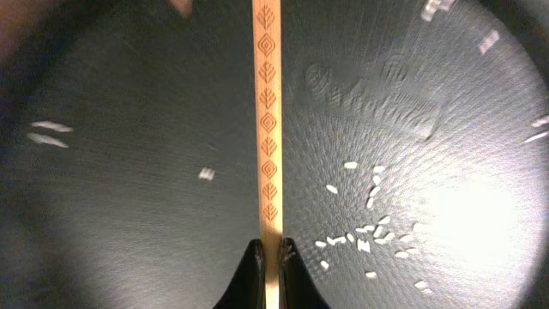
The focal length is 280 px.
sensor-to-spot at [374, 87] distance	147 millimeters
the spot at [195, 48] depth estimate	132 millimeters
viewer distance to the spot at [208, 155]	146 millimeters
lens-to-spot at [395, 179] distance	161 millimeters
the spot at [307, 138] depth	150 millimeters
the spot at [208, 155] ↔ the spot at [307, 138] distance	53 millimeters
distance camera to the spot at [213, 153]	146 millimeters
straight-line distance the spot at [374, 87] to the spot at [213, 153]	92 millimeters
